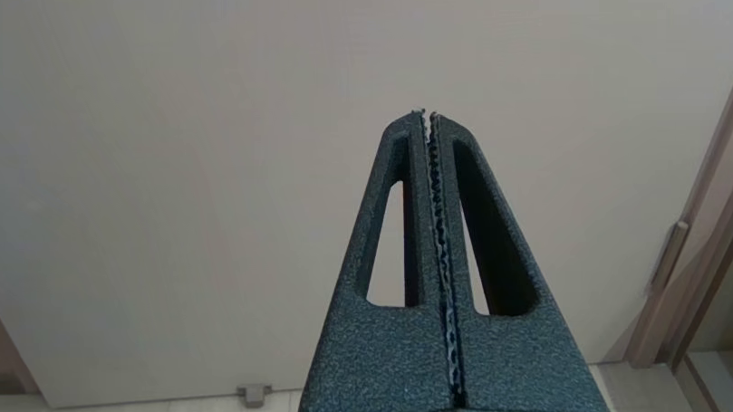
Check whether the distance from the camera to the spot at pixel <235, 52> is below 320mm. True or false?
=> False
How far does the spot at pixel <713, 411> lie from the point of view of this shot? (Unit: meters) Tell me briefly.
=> From where the picture was taken, the spot at pixel <713, 411> is about 0.853m away.
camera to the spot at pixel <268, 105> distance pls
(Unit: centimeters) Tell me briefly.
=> The spot at pixel <268, 105> appears at a camera distance of 62.1cm.
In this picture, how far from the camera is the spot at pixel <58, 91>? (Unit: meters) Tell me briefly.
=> From the lens, the spot at pixel <58, 91> is about 0.598m away.
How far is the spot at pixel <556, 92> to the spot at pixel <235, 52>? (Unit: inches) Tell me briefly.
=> As the crow flies, the spot at pixel <556, 92> to the spot at pixel <235, 52> is 13.8in.
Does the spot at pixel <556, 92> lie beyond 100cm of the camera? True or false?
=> False
